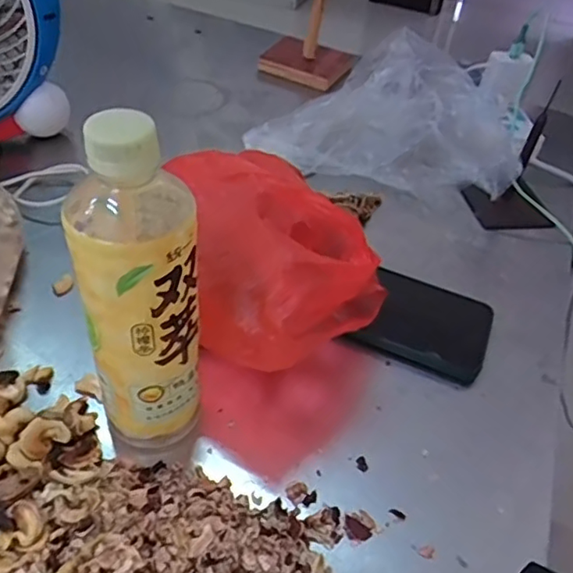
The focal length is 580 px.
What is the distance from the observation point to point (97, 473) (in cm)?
34.7

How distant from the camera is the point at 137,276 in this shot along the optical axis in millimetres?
268

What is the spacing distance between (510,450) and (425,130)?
363mm

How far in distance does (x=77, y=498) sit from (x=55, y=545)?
0.027 metres

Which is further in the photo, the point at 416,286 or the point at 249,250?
the point at 416,286

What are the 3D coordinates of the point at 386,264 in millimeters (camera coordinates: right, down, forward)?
(96, -21, 562)

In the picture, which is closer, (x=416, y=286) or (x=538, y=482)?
(x=538, y=482)

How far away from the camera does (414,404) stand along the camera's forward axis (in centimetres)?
41.8

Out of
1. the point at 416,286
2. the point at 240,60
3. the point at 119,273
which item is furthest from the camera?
the point at 240,60

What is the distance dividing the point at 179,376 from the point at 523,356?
0.924 ft

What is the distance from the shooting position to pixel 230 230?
376mm

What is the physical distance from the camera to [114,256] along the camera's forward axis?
0.262 m

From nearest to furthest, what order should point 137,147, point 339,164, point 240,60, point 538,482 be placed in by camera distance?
point 137,147
point 538,482
point 339,164
point 240,60

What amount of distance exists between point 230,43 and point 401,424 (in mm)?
669

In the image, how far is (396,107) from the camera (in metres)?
0.633

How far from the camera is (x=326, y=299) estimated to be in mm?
358

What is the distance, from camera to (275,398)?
446 mm

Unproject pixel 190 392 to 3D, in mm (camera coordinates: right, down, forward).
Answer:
(-59, 64, 354)

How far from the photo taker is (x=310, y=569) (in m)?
0.325

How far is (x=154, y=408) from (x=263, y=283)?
9.8cm

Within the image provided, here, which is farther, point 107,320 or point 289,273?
point 289,273

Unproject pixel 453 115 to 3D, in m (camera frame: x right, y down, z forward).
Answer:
(0.182, -0.186, 0.633)

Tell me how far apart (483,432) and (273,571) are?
0.182m
